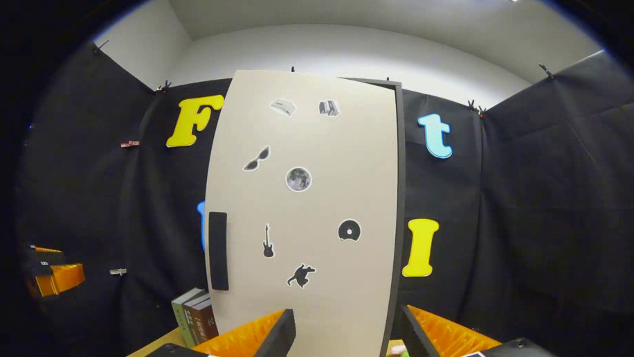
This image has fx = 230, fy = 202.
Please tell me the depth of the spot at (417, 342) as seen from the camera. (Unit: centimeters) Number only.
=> 7.8
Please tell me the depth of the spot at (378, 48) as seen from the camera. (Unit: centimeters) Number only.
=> 119.6
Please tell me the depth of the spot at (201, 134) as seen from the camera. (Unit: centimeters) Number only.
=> 77.7
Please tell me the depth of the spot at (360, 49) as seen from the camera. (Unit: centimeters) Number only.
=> 116.1
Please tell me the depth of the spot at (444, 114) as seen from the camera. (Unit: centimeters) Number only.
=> 104.4
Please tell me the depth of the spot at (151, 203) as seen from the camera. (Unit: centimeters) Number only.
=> 66.3
